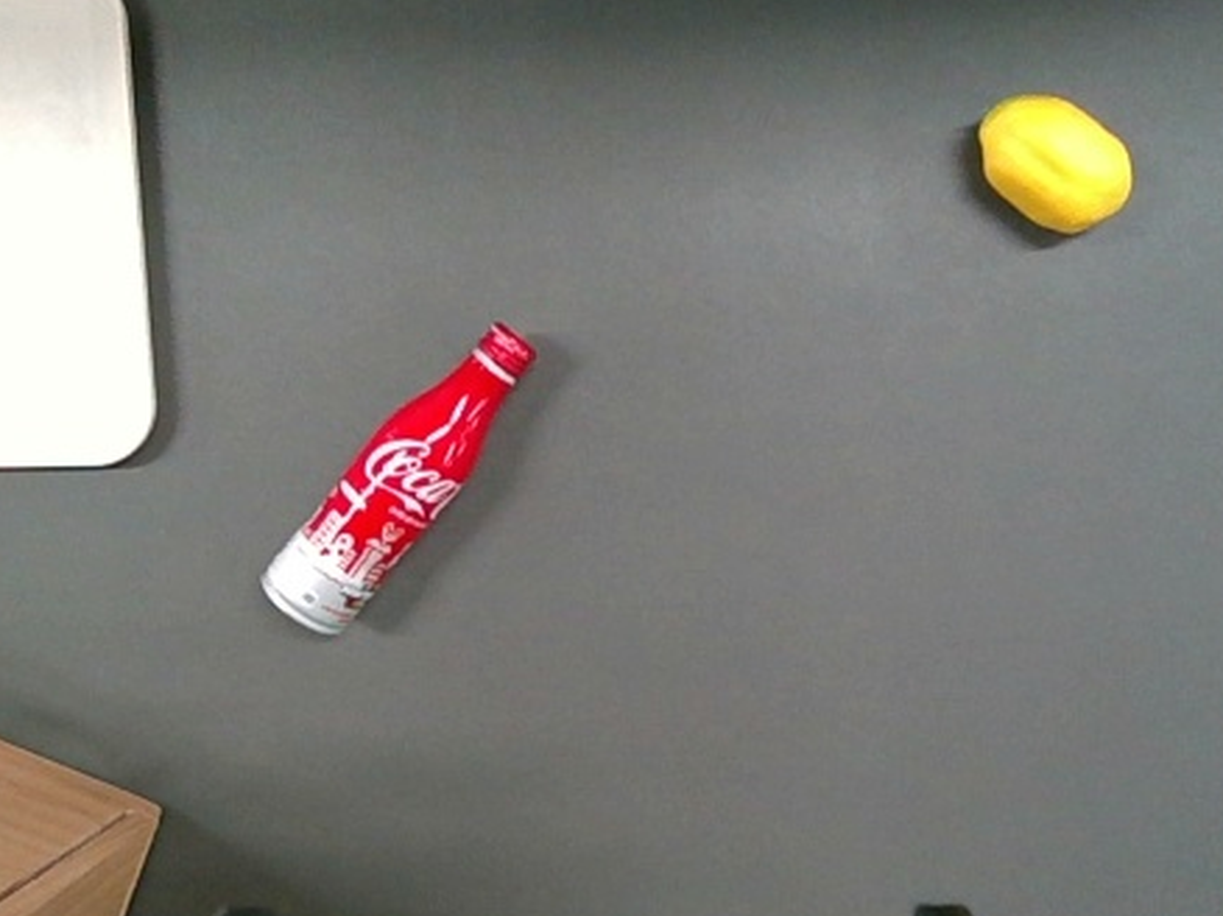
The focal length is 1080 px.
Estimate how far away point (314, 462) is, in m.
0.597
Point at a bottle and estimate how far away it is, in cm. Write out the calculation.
Pixel: (420, 459)
Edge pixels: (289, 616), (521, 337)
Span in the image = √((521 − 289)² + (616 − 337)²) = 363 px
Actual span ≈ 18.9 cm
Depth = focal length × actual span ÷ span in the image = 1080 × 18.9 ÷ 363 = 56.2 cm
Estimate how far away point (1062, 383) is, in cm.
58.8
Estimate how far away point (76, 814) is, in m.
0.575
